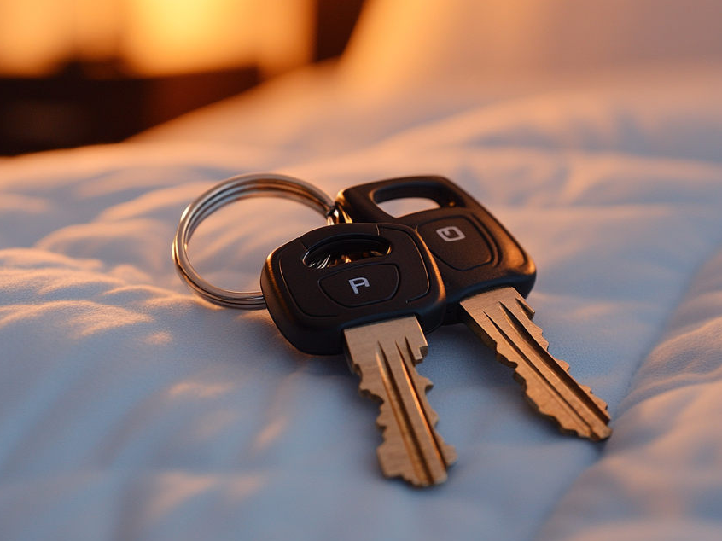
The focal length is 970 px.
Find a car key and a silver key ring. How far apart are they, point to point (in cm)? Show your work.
Car key: pixel (486, 290), depth: about 19.4 cm
Silver key ring: pixel (228, 198), depth: about 21.6 cm
Difference in the image plane: about 5.8 cm
Depth difference = 21.6 - 19.4 = 2.2 cm
Total distance = sqrt(difference in the image plane^2 + depth difference^2) = sqrt(5.8^2 + 2.2^2) = 6.2 cm
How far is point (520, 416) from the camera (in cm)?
17.1
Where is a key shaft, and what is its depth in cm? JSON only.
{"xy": [399, 399], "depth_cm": 16.7}
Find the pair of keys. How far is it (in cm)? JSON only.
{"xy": [404, 303], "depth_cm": 18.3}
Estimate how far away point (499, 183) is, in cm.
27.4
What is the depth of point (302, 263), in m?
0.190
